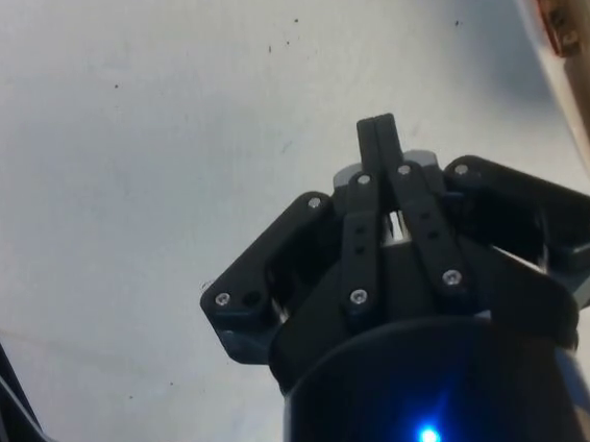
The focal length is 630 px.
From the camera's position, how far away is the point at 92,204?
0.557 metres

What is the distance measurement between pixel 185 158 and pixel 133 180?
2.05 inches

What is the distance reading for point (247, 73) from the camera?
0.467 m

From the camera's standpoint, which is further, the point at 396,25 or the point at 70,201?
the point at 70,201

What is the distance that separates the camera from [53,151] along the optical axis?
1.707ft

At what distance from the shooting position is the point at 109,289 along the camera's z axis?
63.0 cm

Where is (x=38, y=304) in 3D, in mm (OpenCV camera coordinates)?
(-261, 86, 650)

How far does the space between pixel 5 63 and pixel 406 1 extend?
28.9 cm

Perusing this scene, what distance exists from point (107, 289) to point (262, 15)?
12.88 inches

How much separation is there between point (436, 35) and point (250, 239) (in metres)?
0.242

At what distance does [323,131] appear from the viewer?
49.8cm

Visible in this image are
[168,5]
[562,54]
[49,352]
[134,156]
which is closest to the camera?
[562,54]

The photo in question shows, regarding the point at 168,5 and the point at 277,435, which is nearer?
the point at 168,5

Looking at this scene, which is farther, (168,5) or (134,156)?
(134,156)

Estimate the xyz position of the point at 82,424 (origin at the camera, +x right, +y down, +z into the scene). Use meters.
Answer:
(-0.267, 0.257, 0.803)

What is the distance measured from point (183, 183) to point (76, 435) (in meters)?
0.458

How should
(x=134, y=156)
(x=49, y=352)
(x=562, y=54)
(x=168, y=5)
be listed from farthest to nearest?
1. (x=49, y=352)
2. (x=134, y=156)
3. (x=168, y=5)
4. (x=562, y=54)

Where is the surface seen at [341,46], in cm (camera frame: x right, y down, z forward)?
(3.3, -12.3, 44.9)

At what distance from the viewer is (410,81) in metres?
0.466

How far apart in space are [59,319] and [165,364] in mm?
124

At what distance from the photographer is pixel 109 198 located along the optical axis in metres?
0.551

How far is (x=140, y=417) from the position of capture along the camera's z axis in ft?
2.581

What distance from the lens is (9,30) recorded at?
0.453m
